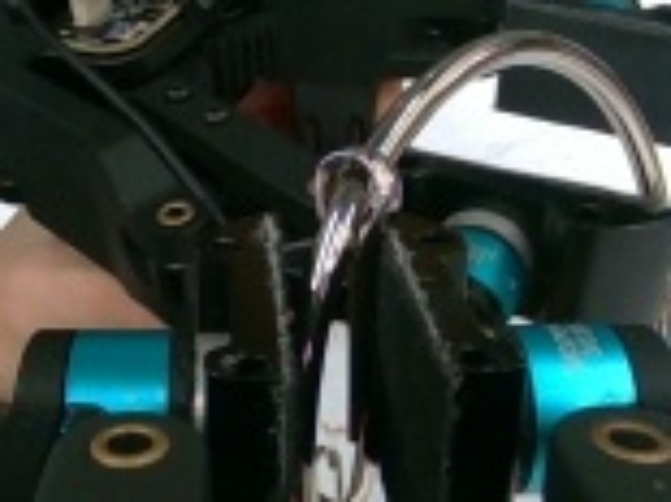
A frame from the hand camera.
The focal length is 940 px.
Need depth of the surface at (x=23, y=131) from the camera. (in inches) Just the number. 6.5
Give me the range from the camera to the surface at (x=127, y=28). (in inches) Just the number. 7.0
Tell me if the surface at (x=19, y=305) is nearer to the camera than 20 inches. yes
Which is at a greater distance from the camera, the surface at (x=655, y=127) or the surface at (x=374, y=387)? surface at (x=655, y=127)
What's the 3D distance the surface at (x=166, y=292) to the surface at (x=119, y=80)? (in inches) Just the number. 1.8
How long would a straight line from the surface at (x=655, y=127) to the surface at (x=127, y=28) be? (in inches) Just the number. 4.1
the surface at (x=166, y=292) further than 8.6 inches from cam no
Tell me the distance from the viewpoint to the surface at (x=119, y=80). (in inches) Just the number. 6.7
